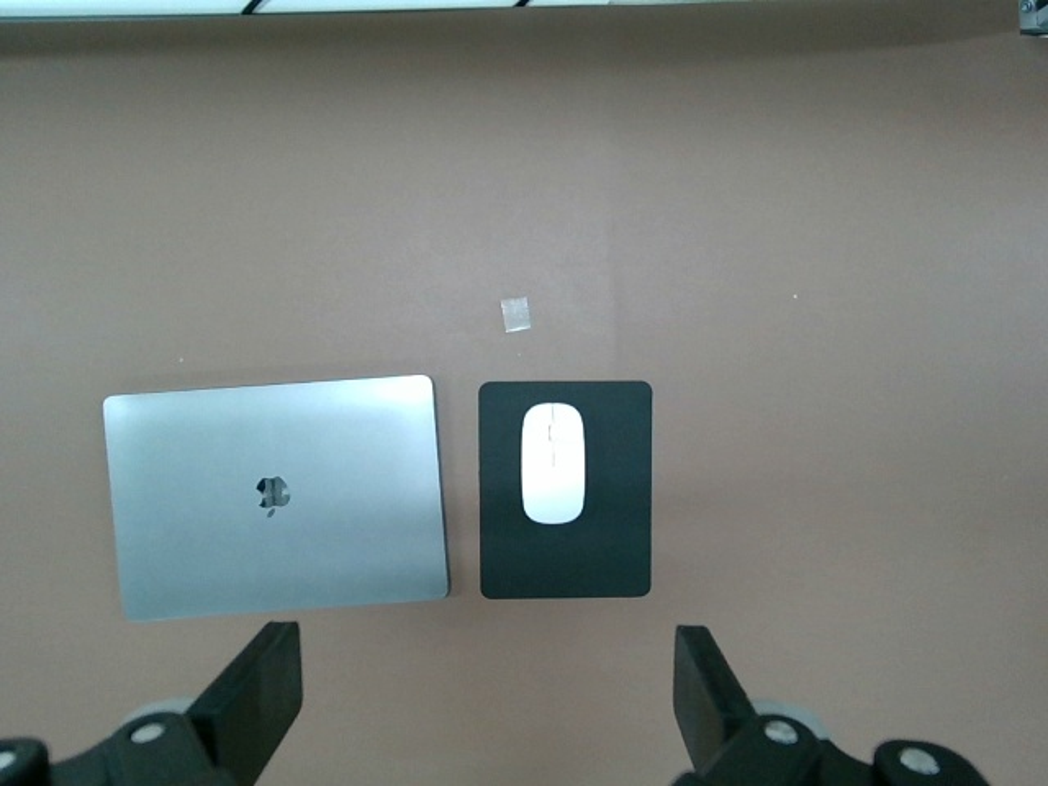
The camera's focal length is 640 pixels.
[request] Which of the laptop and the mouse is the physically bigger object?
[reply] The laptop
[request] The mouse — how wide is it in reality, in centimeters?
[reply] 6.0 cm
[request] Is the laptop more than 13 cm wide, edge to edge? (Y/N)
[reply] Y
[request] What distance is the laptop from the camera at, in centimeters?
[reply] 58.8 cm
